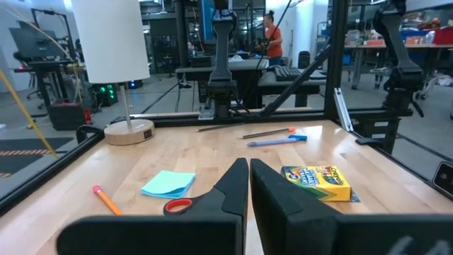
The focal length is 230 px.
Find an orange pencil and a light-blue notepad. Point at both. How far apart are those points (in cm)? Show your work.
Orange pencil: at (96, 188), depth ≈ 41.8 cm
Light-blue notepad: at (167, 186), depth ≈ 41.7 cm
Offset across the image ≈ 13.1 cm
Depth offset = 41.8 − 41.7 = 0.1 cm
Total distance = √(offset across the image² + depth offset²) = √(13.1² + 0.1²) = 13.1 cm
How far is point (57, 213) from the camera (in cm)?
36.6
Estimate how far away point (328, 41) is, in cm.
70.1
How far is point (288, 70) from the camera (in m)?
1.319
